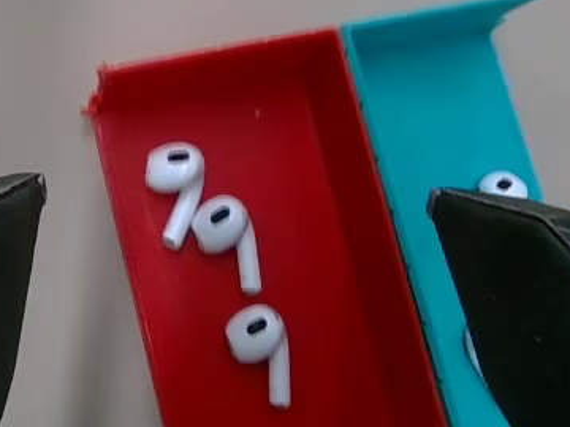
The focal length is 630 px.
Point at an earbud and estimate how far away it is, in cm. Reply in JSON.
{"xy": [255, 331], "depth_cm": 18.6}
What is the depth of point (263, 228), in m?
0.194
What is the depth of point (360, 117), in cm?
17.7
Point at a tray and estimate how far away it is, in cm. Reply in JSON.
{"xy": [269, 109], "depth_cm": 20.0}
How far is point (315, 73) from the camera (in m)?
0.195
